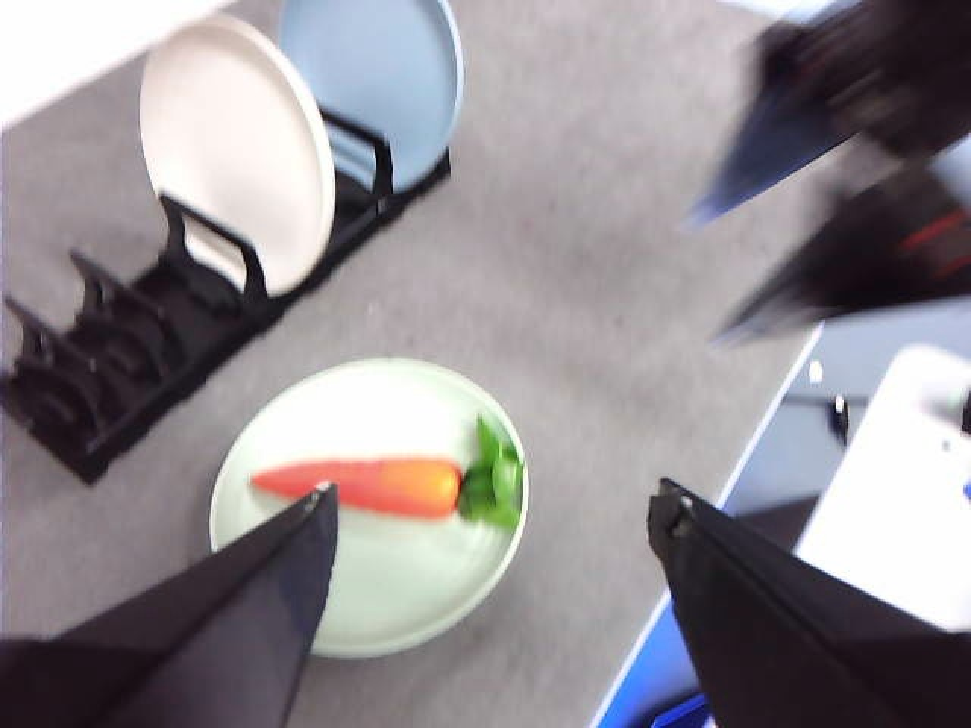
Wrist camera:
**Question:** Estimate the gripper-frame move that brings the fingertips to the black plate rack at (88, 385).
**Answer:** Left by 11.2 inches, then down by 4.3 inches, then forward by 13.0 inches.

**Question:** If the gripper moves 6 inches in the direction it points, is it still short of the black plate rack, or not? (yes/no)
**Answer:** Yes.

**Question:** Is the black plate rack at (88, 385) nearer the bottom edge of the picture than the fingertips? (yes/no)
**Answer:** No.

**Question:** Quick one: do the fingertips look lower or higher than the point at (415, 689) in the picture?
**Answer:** Higher.

